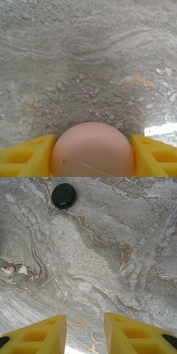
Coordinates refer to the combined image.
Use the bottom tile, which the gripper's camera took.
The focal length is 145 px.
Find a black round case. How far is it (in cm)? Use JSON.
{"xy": [63, 195], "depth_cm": 26.7}
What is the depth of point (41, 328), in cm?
7.2
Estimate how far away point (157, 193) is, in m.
0.24
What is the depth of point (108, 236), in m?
0.25
